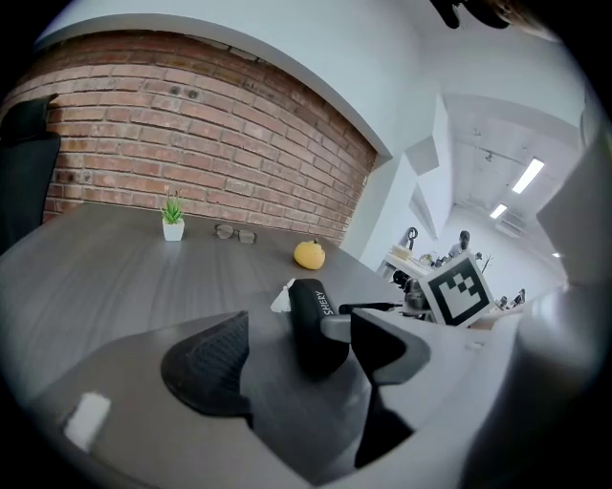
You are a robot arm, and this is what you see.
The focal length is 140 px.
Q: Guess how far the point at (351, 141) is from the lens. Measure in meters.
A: 0.719 m
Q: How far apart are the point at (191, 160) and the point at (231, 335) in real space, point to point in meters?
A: 0.594 m
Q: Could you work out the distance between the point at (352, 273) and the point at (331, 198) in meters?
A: 0.488 m
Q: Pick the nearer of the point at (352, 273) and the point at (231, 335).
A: the point at (231, 335)
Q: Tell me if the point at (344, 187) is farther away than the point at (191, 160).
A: yes
